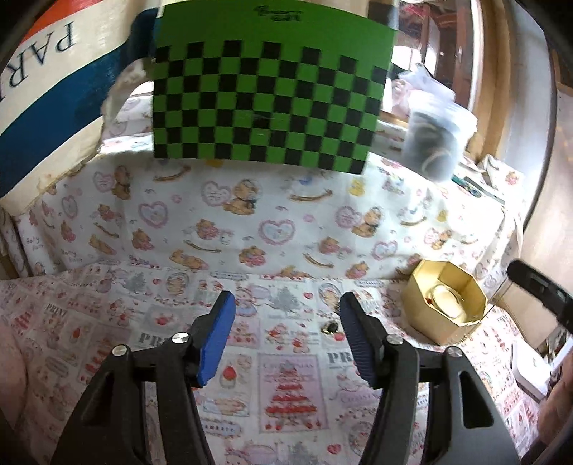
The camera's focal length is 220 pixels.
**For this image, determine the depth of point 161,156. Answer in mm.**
147 millimeters

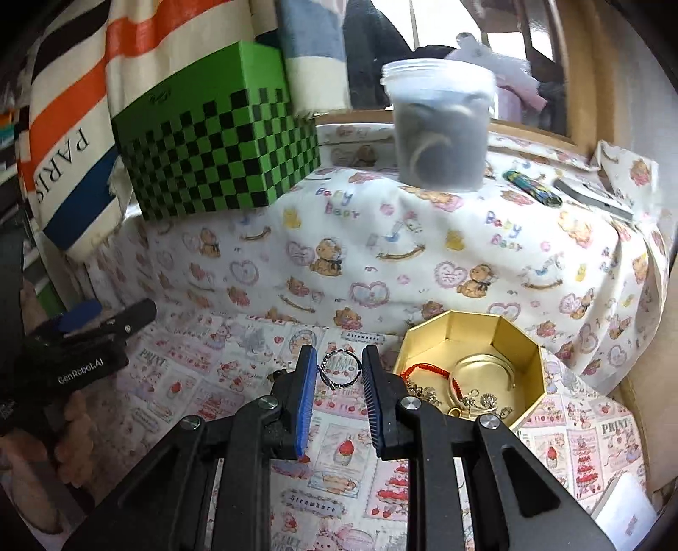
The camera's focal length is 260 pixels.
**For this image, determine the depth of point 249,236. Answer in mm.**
235 millimeters

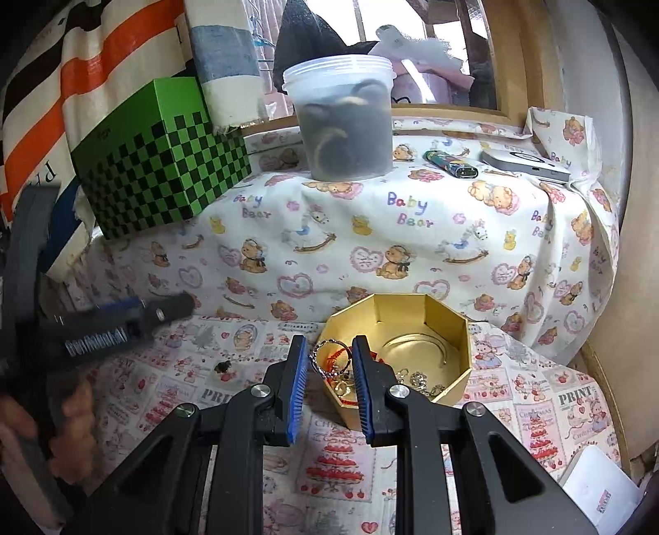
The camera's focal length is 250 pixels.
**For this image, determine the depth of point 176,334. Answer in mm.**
277 millimeters

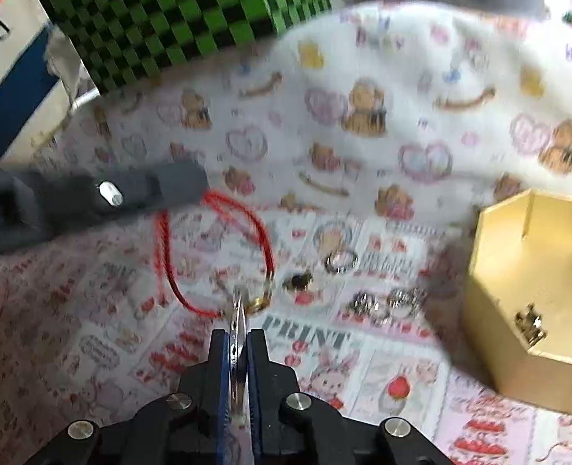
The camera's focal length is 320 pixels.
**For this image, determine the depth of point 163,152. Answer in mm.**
280 millimeters

